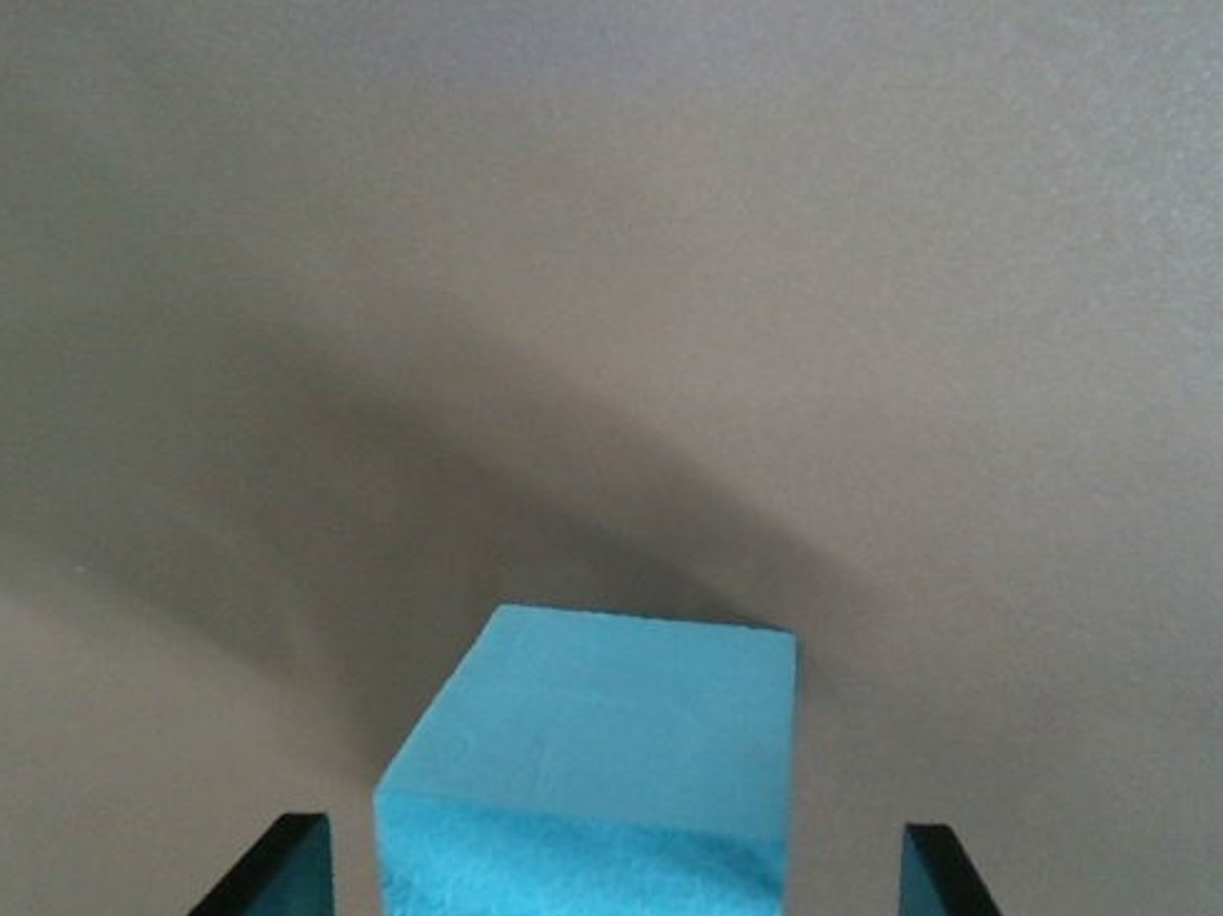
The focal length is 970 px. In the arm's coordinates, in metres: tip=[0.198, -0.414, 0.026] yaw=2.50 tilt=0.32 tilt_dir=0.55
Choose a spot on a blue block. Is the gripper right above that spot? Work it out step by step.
Blue block: at (585, 869)
Spot straight below the gripper: (618, 870)
Gap right in the picture ≈ 0.002 m
Gap up in the picture ≈ 0.028 m
Picture right, in the arm's axes = (cos(yaw), sin(yaw)) = (cos(2.50), sin(2.50)) = (-0.801, 0.598)
Picture up, in the arm's axes = (-sin(yaw), cos(yaw)) = (-0.598, -0.801)
Move = gap right × picture right + gap up × picture up = 0.002 × (-0.801, 0.598) + 0.028 × (-0.598, -0.801) = (-0.018, -0.021) m
Goal = tip + move = (0.198, -0.414) + (-0.018, -0.021) = (0.180, -0.435) m
Length of the move = √((-0.018)² + (-0.021)²) = 0.028 m
Lined up (within 0.02 m)? 0.028 ≥ 0.02, so no
